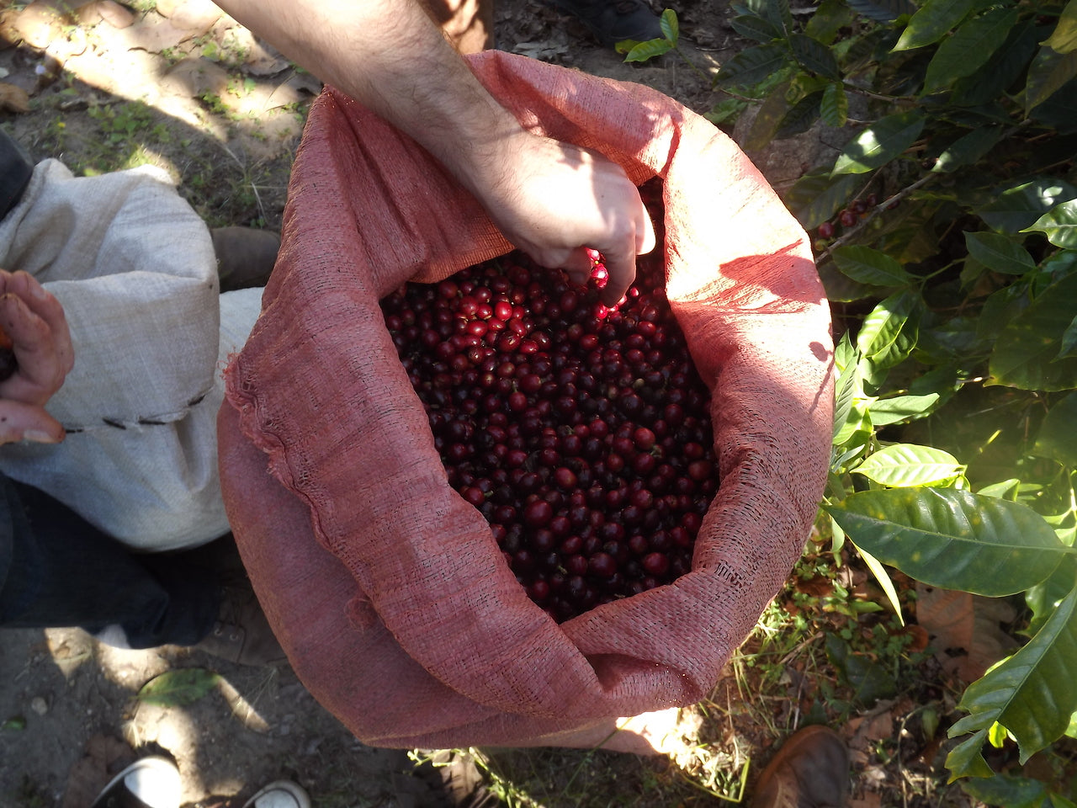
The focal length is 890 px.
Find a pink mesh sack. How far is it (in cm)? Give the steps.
Location: (380, 466)
Endpoints: (358, 736), (671, 100)
Span in pixels = sqrt((671 - 358)^2 + (736 - 100)^2) = 709 px
Real span ≈ 59.4 cm
Depth = focal length * real span / span in pixels = 890 * 59.4 / 709 = 74.6 cm
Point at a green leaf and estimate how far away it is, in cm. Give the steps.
Location: (953, 538)
Endpoints: (826, 507), (1058, 559)
Span in pixels = sqrt((1058 - 826)^2 + (559 - 507)^2) = 238 px
Real span ≈ 15.2 cm
Depth = focal length * real span / span in pixels = 890 * 15.2 / 238 = 56.8 cm
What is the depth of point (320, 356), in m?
0.734
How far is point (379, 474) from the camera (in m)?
0.706
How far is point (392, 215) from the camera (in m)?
0.901
